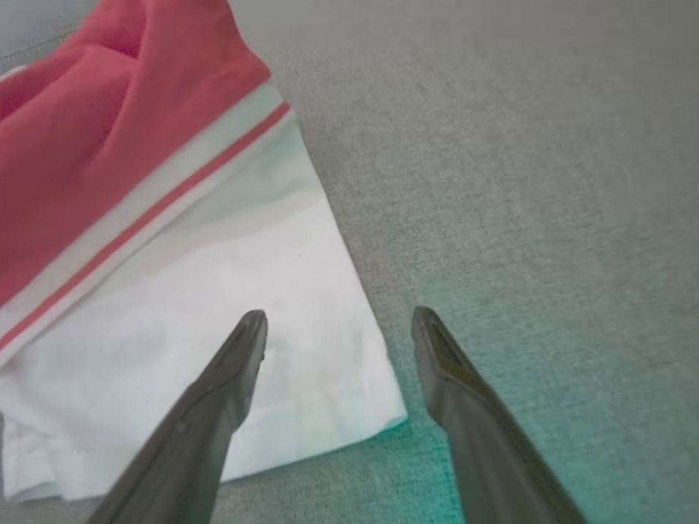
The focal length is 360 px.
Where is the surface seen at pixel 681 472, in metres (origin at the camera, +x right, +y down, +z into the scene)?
(0.089, 0.056, 0.091)

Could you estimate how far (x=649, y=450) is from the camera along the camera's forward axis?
94mm

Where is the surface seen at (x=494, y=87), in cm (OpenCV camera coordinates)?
(6.4, -7.7, 16.6)

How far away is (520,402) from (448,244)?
5.5 cm

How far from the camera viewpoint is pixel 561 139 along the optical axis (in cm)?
14.8

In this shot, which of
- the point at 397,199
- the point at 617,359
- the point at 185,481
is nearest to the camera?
the point at 185,481

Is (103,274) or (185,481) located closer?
(185,481)

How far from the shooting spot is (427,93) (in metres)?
0.17

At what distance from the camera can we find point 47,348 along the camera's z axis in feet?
0.36

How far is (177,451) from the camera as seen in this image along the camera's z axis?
0.195ft

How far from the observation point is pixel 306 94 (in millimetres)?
174

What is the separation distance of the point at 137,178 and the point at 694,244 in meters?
0.19

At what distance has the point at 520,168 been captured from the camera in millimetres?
142

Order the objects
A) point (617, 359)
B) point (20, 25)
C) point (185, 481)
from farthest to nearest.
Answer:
point (20, 25) → point (617, 359) → point (185, 481)

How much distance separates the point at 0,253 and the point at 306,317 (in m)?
0.10

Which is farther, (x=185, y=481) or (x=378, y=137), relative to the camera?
(x=378, y=137)

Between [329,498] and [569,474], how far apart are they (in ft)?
0.22

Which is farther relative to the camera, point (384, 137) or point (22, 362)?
point (384, 137)

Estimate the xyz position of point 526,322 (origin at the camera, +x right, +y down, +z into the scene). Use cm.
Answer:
(5.5, 1.9, 11.3)

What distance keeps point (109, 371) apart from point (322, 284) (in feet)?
0.24

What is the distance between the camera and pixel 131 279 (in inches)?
4.90

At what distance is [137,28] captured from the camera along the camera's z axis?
119 mm

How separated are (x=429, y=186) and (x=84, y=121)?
0.12 metres
